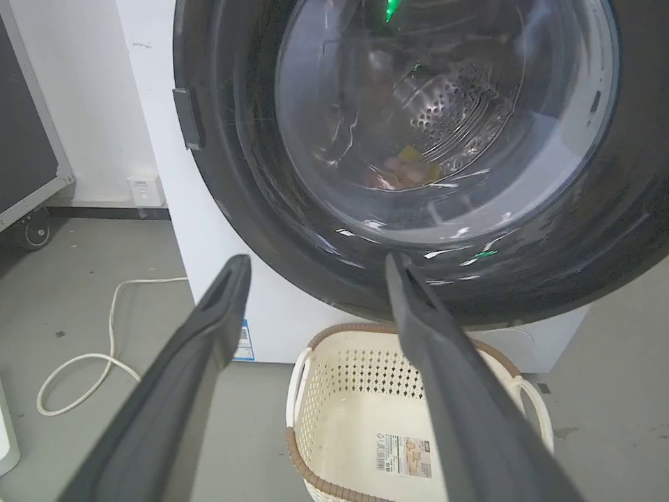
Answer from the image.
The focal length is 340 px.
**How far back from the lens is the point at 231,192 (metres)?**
0.392 m or so.

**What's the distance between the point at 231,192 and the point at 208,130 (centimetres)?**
7.3 cm

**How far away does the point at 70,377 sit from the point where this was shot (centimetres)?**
Maybe 63.1 cm.

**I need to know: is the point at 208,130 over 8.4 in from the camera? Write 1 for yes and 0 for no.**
1

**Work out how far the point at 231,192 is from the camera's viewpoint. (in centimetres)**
Estimated at 39.2 cm.

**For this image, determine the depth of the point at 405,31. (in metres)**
Looks like 0.347 m.

